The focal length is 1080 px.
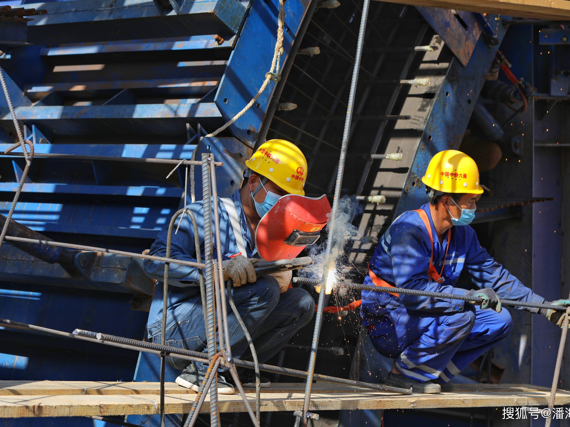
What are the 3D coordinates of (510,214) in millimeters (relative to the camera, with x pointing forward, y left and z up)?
(11332, -2357, -10)

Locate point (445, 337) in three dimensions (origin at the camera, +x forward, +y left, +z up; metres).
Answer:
(6.39, -0.95, -0.73)

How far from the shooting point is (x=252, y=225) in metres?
6.08

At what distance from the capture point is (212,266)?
4.39 m

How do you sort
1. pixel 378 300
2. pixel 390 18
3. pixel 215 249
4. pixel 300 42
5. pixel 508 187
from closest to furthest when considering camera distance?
pixel 215 249 < pixel 378 300 < pixel 300 42 < pixel 390 18 < pixel 508 187

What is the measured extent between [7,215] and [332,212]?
14.4 ft

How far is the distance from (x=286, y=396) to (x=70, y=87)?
4.06m

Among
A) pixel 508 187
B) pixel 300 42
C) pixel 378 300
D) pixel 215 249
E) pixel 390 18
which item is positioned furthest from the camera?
pixel 508 187

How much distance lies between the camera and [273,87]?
7664 millimetres

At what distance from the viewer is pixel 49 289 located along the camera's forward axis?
8.22 m

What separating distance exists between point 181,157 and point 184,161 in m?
2.26

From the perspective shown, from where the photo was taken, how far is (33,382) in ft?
16.7

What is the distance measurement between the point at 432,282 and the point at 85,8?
10.5ft

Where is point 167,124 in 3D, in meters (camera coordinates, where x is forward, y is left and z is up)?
(7.49, 0.81, 0.61)

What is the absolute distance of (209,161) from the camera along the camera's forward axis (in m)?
4.60

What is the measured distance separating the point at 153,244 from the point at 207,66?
2.55m

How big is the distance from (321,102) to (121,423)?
451 cm

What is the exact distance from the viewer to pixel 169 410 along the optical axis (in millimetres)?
4473

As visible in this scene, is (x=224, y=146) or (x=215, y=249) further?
(x=224, y=146)

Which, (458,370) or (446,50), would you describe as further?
(446,50)

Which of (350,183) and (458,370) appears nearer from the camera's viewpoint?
(458,370)

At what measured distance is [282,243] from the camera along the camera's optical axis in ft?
18.9

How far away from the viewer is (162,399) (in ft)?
14.2
